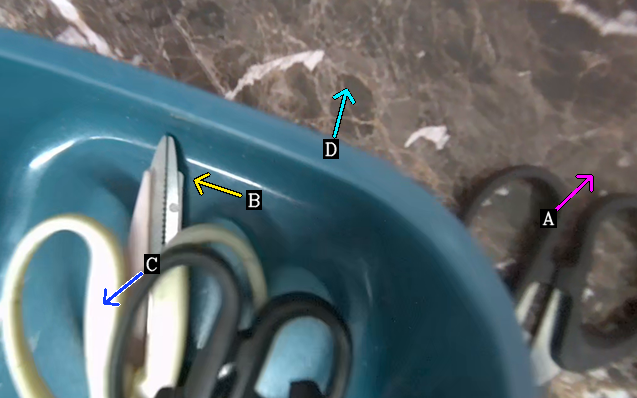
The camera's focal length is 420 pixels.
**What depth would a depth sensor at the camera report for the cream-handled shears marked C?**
around 12.2 centimeters

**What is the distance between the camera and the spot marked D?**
around 14.1 centimeters

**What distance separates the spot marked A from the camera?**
around 14.7 centimeters

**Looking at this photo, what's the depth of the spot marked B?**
around 13.8 centimeters

